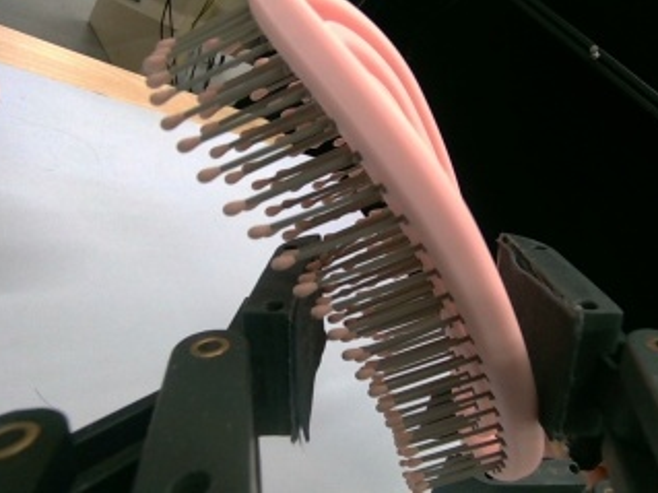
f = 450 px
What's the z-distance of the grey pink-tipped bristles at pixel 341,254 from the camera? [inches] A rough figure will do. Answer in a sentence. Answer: The distance from the camera to the grey pink-tipped bristles at pixel 341,254 is 3 inches.
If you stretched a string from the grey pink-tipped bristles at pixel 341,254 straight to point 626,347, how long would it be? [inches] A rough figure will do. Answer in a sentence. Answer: Point 626,347 lies at a distance from the grey pink-tipped bristles at pixel 341,254 of about 2 inches.
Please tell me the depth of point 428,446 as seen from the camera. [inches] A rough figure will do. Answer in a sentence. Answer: Point 428,446 lies at roughly 4 inches from the camera.
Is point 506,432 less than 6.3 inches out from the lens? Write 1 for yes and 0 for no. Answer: 1
